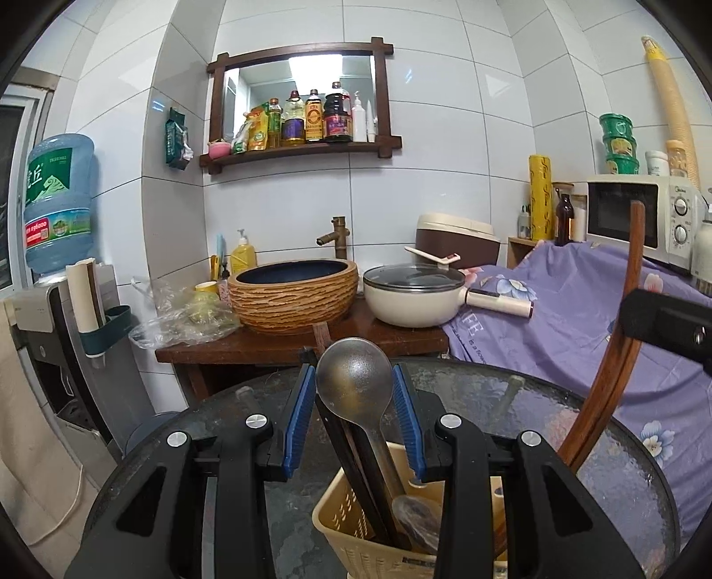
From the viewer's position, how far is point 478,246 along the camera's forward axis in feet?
2.68

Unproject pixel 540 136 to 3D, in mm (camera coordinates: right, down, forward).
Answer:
(865, -760, 888)

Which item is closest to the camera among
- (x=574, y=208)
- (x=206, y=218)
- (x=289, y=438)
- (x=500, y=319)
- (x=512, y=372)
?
(x=289, y=438)

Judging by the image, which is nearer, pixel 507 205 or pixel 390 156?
pixel 390 156

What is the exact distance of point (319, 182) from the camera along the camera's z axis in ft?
3.13

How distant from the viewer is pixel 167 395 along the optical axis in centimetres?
71.6

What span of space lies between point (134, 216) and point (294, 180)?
0.59 metres

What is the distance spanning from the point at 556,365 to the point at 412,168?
849 millimetres

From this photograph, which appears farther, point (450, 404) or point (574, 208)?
point (574, 208)

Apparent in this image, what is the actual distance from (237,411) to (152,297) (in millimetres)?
476

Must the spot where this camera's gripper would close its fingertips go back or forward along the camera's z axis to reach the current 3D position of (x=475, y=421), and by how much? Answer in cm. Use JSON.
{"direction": "forward", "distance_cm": 22.8}

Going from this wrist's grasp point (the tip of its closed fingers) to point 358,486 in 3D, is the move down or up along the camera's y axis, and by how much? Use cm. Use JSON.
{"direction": "down", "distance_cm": 6.8}

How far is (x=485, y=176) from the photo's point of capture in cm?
98.5

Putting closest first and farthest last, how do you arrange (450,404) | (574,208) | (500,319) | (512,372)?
(450,404)
(512,372)
(500,319)
(574,208)

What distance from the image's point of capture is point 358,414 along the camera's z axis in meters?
0.12

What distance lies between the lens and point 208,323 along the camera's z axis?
0.68m

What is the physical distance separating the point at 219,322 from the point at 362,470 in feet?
2.21

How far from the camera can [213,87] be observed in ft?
2.50

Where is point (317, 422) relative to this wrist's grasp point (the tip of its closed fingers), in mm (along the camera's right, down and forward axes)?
(-57, 153, 255)

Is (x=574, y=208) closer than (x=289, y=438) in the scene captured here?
No

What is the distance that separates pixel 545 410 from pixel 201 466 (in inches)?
18.71

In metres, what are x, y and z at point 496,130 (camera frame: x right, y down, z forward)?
(0.624, -0.748, 0.923)

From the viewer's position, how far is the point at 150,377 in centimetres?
69.4

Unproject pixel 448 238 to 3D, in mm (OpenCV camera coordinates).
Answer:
(290, -192, 803)

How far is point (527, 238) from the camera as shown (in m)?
0.97

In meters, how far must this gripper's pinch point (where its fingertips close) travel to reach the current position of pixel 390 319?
0.57

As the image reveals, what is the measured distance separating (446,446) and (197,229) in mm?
1083
